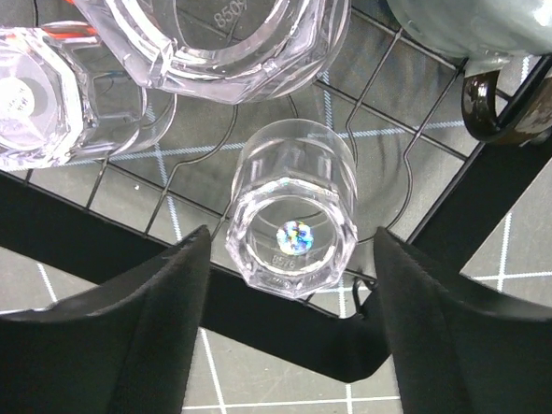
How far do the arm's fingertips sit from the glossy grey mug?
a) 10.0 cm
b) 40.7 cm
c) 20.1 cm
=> a)
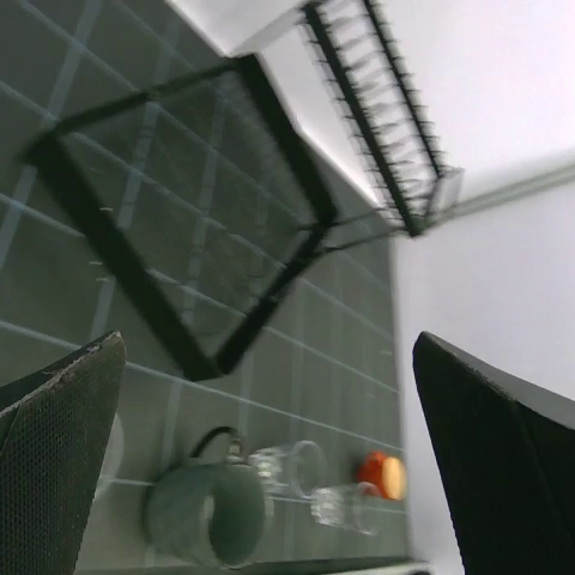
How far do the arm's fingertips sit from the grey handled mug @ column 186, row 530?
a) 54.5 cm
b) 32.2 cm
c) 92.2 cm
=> b)
